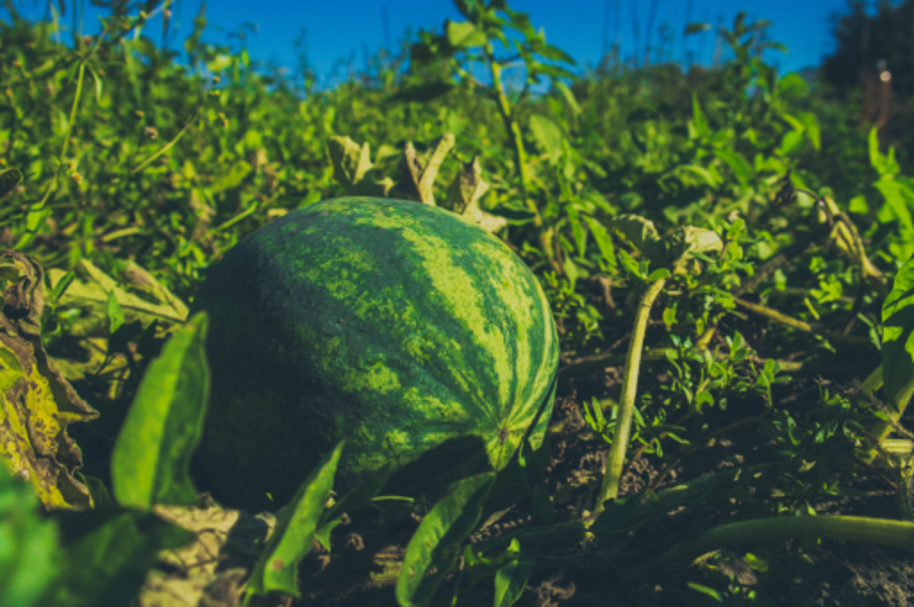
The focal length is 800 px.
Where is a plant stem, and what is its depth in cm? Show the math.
Position in the image: (627, 399)
Edge pixels: (597, 515), (654, 282)
Size in pixels = √((654 - 597)² + (515 - 282)²) = 240 px
Physical size ≈ 17.5 cm
Distance from the camera = focal length × physical size / size in pixels = 800 × 17.5 / 240 = 58.3 cm
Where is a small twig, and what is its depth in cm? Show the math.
Position in the image: (800, 324)
Edge pixels: (734, 300), (868, 345)
Size in pixels = √((868 - 734)² + (345 - 300)²) = 141 px
Physical size ≈ 13.7 cm
Distance from the camera = focal length × physical size / size in pixels = 800 × 13.7 / 141 = 77.7 cm
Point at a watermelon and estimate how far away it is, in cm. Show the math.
Position in the image: (368, 345)
Edge pixels: (215, 384), (547, 302)
Size in pixels = √((547 - 215)² + (384 - 302)²) = 342 px
Physical size ≈ 24.0 cm
Distance from the camera = focal length × physical size / size in pixels = 800 × 24.0 / 342 = 56.1 cm
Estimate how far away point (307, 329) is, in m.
0.550
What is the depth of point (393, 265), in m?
0.575
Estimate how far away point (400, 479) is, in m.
0.555
